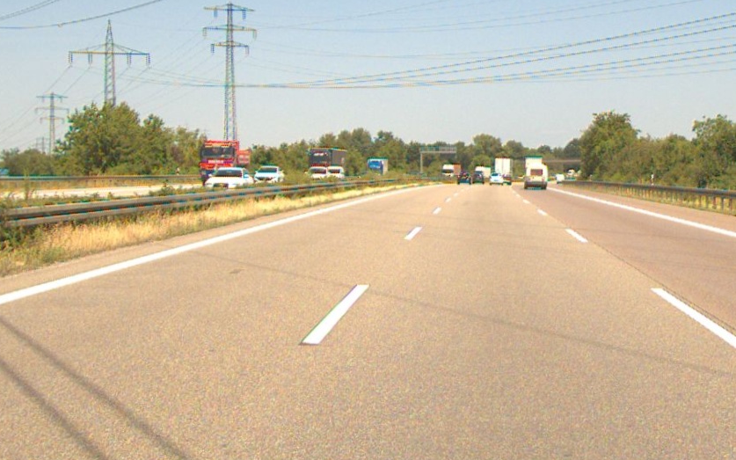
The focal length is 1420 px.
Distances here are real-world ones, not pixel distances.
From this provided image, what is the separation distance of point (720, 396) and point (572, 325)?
14.3 ft

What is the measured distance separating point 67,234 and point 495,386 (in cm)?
1659

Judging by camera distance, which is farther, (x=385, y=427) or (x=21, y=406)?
(x=21, y=406)

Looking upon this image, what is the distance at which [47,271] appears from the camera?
2216 cm

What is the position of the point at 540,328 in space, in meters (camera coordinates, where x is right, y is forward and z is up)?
(1.68, 13.82, -0.91)

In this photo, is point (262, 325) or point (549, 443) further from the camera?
point (262, 325)

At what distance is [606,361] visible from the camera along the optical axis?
37.6ft

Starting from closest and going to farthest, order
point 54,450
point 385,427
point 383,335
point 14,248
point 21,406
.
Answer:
point 54,450, point 385,427, point 21,406, point 383,335, point 14,248

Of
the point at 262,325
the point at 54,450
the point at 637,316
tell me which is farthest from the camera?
the point at 637,316

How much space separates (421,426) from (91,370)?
3.33 metres

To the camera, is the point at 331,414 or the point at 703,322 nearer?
the point at 331,414

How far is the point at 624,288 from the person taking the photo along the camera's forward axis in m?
18.3

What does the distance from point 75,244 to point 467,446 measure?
18.0 m

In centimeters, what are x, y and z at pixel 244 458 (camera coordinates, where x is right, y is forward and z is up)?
(-64, 760, -114)

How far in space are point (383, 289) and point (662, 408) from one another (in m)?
9.05

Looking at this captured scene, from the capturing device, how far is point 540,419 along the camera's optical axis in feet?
28.4

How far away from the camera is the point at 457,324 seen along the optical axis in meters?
14.3

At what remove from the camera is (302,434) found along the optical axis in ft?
27.5

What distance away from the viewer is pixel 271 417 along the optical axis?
890 cm

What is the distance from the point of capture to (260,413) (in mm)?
9081

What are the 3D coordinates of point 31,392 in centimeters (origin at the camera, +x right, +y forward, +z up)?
(-229, 1006, -105)

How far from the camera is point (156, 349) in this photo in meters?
12.3

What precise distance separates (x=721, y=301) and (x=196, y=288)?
260 inches
